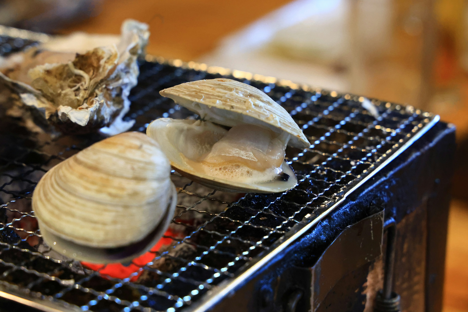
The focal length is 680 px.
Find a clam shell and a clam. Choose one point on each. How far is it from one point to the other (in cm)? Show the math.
Clam shell: at (235, 106), depth ≈ 34.5 cm
Clam: at (229, 137), depth ≈ 37.4 cm
Gap in the image plane ≈ 1.5 cm
Depth gap = 37.4 - 34.5 = 2.9 cm
Straight-line distance = √(gap in the image plane² + depth gap²) = √(1.5² + 2.9²) = 3.3 cm
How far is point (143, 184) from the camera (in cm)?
31.7
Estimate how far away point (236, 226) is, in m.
0.361
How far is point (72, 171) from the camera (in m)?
0.322
